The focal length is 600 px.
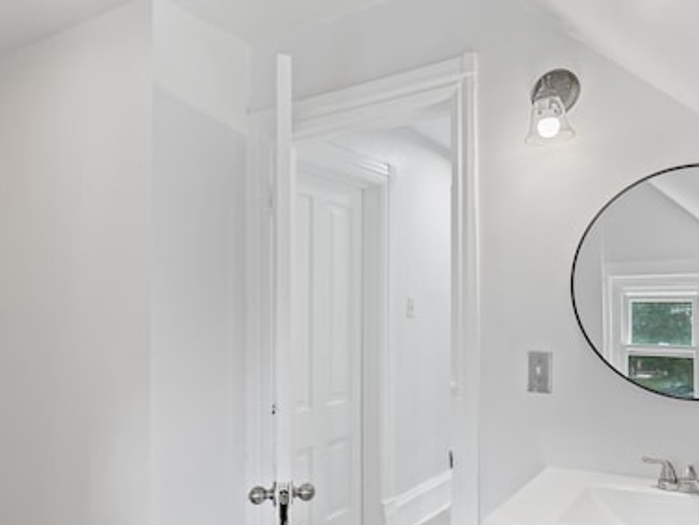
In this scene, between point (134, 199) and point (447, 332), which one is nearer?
point (134, 199)

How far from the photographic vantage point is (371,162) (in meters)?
3.19

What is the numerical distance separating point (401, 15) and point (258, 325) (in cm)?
129

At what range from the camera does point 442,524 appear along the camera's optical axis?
138 inches

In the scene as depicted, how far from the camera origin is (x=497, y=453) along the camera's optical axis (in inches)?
72.4

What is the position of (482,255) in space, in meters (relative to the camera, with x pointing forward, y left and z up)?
(1.93, -0.44, 0.02)

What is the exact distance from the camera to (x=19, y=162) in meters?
2.72

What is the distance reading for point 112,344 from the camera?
2281mm

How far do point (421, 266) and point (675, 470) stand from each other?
2282mm

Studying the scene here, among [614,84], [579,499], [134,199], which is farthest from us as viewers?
[134,199]

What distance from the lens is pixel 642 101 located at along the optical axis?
1655 mm

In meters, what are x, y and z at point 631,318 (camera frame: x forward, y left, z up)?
(1.61, -0.80, -0.16)

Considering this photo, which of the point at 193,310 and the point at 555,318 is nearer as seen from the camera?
the point at 555,318

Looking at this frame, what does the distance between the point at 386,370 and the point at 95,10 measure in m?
2.11

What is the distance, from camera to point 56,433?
244 centimetres

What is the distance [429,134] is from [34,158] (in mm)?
2087

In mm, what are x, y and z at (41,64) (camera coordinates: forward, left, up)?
(2641, 1242, 799)

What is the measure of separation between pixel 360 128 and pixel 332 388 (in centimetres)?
144

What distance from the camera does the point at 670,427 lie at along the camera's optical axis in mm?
1541

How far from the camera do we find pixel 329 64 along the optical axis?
2359 millimetres

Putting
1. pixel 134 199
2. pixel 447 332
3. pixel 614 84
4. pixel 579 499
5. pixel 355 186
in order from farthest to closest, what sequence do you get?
pixel 447 332, pixel 355 186, pixel 134 199, pixel 614 84, pixel 579 499

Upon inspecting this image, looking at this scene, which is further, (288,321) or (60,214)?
(60,214)

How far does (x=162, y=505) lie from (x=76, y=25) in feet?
6.07
